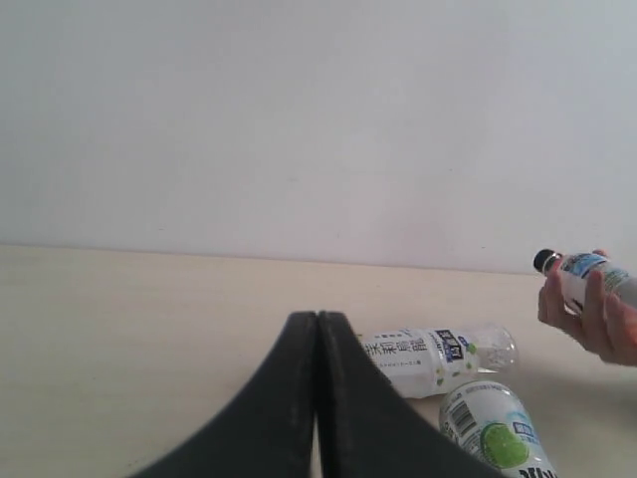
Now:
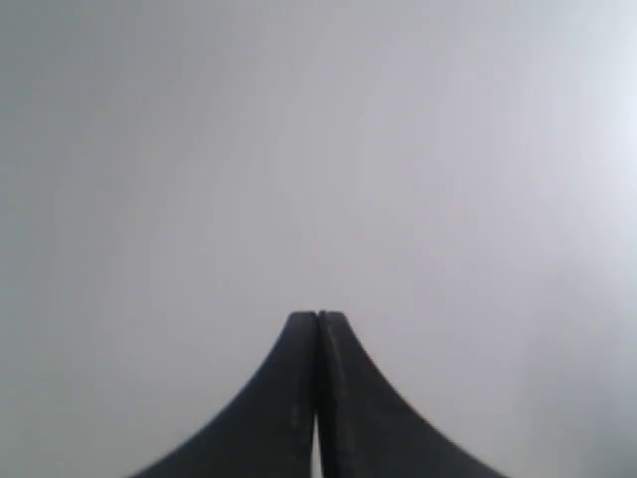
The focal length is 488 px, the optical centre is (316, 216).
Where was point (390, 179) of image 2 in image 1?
out of view
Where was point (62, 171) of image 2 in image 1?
out of view
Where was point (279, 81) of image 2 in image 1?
out of view
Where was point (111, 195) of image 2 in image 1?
out of view
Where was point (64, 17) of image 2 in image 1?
out of view
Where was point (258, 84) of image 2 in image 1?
out of view
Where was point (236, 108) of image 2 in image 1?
out of view
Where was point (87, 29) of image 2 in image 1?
out of view
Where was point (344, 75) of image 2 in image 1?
out of view
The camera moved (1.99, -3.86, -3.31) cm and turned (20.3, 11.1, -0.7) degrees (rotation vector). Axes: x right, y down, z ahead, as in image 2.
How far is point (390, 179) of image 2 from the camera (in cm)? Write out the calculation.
In image 1: out of view, so can't triangulate
Depth ≈ 51.4 cm
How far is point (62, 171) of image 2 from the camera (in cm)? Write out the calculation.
In image 1: out of view, so can't triangulate
Depth ≈ 46.7 cm
